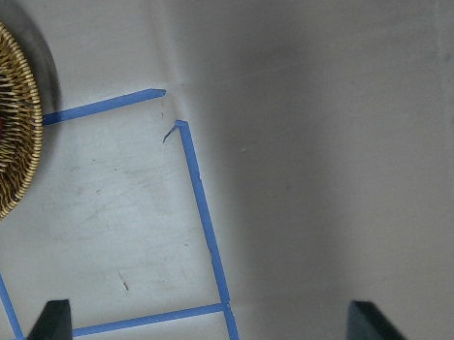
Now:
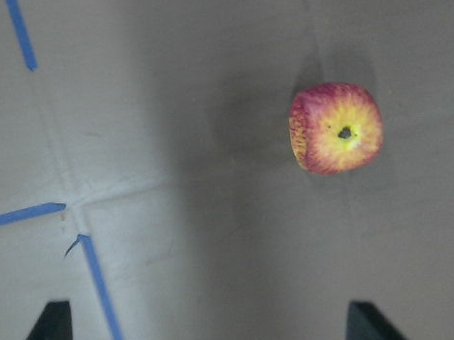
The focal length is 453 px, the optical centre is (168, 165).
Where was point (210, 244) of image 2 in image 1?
[302, 130]
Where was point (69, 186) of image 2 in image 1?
[170, 72]
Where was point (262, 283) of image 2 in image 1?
[350, 168]
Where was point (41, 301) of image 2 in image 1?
[137, 187]
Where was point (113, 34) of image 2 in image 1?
out of view
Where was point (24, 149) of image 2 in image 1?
[129, 35]
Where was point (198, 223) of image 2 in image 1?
[292, 108]
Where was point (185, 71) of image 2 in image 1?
out of view
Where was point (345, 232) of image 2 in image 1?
[433, 118]
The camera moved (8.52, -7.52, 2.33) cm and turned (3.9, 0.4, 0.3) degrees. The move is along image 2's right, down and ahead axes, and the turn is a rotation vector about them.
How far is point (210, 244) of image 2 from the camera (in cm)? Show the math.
In image 1: (302, 130)
Lens distortion: small
Without the rotation = (302, 130) rotated by (-3.9, -0.4, -0.3) degrees = (298, 160)
Parallax in x = 298 - 210 = 88 px
Pixels from centre = 298 - 168 = 130 px
Depth = (focal length × move right - pixels from centre × move ahead) / parallax = (453 × 8.52 - 130 × 2.33) / 88 = (3859.56 - 302.9) / 88 = 3556.66 / 88 = 40.4 cm
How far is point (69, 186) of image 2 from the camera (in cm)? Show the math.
In image 1: (170, 72)
Lens distortion: small
Without the rotation = (170, 72) rotated by (-3.9, -0.4, -0.3) degrees = (166, 104)
Parallax in x = 166 - 69 = 97 px
Pixels from centre = 166 - 168 = -2 px
Depth = (focal length × move right - pixels from centre × move ahead) / parallax = (453 × 8.52 - (-2) × 2.33) / 97 = (3859.56 - (-4.66)) / 97 = 3864.22 / 97 = 39.8 cm
